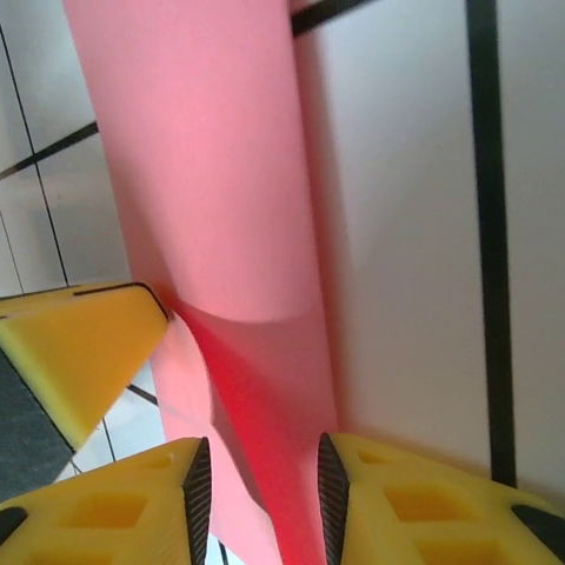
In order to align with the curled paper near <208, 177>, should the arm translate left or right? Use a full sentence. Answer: In this image, the curled paper near <208, 177> sits on the gripper's left.
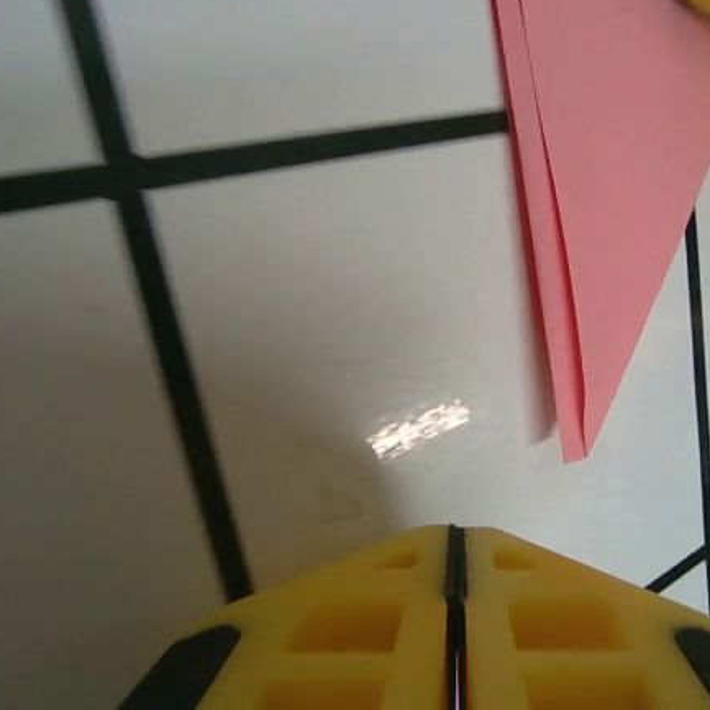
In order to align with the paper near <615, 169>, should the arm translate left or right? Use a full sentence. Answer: In this image, the paper near <615, 169> sits on the gripper's right.
